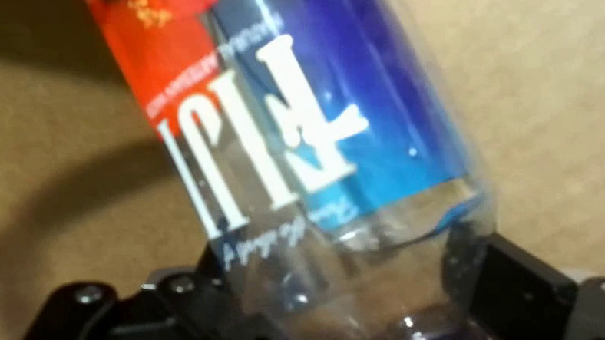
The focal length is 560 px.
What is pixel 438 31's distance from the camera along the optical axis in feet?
0.525

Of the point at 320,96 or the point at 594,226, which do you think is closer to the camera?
the point at 320,96

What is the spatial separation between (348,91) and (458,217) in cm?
3.8

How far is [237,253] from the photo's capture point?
0.124 m

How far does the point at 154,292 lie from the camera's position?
0.374 ft

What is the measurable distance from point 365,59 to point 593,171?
70 millimetres

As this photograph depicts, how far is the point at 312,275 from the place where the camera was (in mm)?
121

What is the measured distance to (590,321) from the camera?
0.107 metres

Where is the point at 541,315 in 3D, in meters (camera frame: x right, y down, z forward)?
(0.043, 0.027, 0.106)

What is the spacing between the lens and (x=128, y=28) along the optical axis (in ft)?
0.403

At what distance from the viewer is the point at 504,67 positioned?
153 millimetres

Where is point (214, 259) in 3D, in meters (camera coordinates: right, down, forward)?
(-0.020, 0.021, 0.126)

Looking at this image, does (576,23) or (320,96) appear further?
(576,23)

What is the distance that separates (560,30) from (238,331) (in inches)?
4.26

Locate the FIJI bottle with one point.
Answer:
[282,105]

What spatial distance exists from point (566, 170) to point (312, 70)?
0.076 m

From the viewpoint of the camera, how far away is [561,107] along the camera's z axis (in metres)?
0.149

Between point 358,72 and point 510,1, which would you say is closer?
point 358,72
